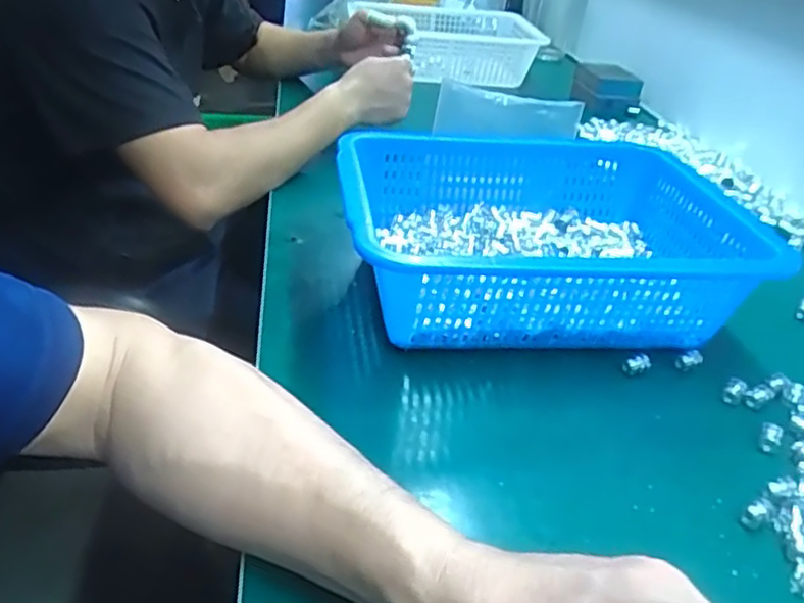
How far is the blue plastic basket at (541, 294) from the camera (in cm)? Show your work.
Edge pixels: (356, 250), (798, 250)
True size ~ 35.1 cm
Apparent size = 798 - 356 = 442 px
Focal length ~ 690 px
Distance from the camera = focal length * true size / apparent size = 690 * 35.1 / 442 = 54.8 cm
